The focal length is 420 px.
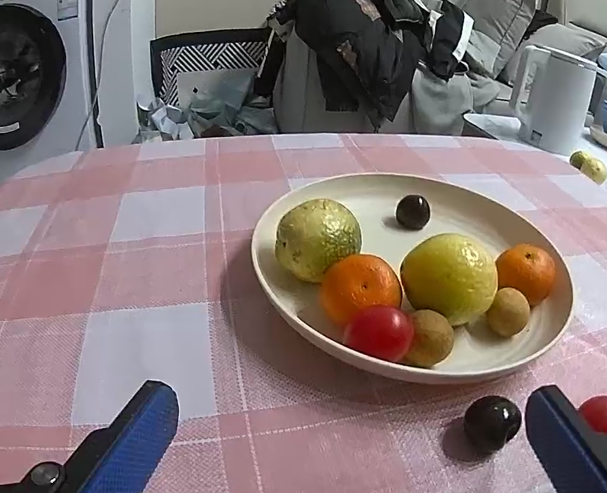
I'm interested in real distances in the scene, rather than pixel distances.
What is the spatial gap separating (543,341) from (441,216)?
146 millimetres

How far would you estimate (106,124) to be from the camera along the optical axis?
1.408 m

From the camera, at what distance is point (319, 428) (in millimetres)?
177

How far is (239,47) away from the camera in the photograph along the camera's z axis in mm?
1922

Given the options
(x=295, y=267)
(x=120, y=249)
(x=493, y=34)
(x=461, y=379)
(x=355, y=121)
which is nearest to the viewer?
(x=461, y=379)

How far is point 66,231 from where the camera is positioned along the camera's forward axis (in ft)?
1.007

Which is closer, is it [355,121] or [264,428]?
[264,428]

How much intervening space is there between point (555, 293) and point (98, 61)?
1.562 metres

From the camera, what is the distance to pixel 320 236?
0.225 meters

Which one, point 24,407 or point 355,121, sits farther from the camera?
point 355,121

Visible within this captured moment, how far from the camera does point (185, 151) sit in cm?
44.4

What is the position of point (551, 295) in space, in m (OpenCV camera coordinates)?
(0.155, 0.030, 0.228)

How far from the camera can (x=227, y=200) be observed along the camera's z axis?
1.148 ft

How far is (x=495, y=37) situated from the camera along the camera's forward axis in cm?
145.6

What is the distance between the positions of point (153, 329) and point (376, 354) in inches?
4.99

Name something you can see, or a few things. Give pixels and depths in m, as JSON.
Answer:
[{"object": "tomato", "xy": [605, 420], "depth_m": 0.134}]

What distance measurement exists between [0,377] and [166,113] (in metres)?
1.494

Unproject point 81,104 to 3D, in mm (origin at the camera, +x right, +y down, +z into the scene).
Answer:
(-799, -506, 1276)
